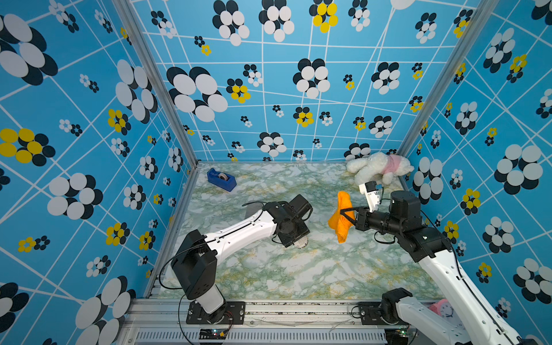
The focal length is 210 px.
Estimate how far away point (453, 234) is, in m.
0.861
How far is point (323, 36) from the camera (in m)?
0.791
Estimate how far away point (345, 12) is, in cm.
74.2
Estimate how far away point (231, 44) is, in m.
0.811
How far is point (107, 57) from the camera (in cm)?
66.3
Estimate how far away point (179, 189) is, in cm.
112.6
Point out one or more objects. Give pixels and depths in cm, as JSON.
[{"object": "blue tape dispenser", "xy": [227, 182], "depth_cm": 107.2}]
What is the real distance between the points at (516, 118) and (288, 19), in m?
0.786
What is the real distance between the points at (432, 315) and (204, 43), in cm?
114.0
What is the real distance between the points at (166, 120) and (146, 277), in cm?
68.8
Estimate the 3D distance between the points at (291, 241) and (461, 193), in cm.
69.2
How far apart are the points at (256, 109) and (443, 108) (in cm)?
82.2
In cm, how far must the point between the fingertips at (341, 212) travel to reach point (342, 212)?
1.2
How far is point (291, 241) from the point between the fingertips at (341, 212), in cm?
19.4
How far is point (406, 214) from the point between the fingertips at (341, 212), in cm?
21.3
